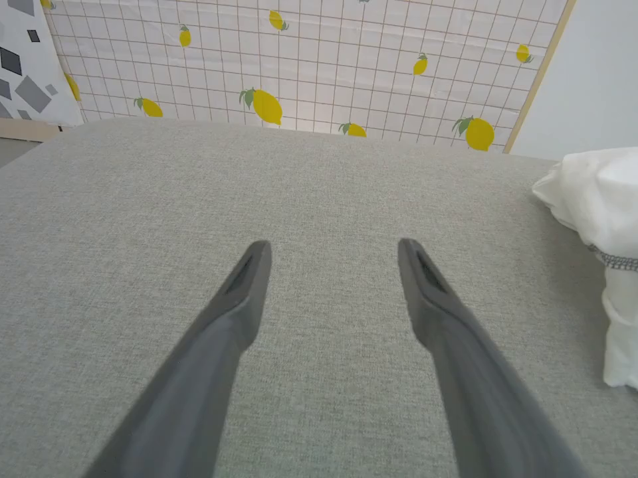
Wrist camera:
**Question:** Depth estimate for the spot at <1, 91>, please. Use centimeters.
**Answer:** It's about 92.2 cm away.

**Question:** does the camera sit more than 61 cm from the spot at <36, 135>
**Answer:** Yep.

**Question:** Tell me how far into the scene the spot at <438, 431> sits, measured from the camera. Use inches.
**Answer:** Roughly 6.0 in.

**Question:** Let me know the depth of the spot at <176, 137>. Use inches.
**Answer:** 14.5 in.

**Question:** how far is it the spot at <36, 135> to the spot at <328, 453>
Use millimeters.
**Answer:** Close to 1324 mm.

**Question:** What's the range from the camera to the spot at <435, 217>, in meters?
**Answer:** Maybe 0.270 m.

